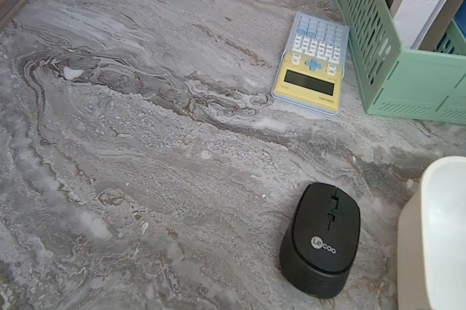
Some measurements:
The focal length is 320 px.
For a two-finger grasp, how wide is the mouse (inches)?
I'd estimate 2.2 inches.
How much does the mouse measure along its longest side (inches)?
Roughly 3.5 inches at its longest.
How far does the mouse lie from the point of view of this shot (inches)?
Roughly 9.6 inches.
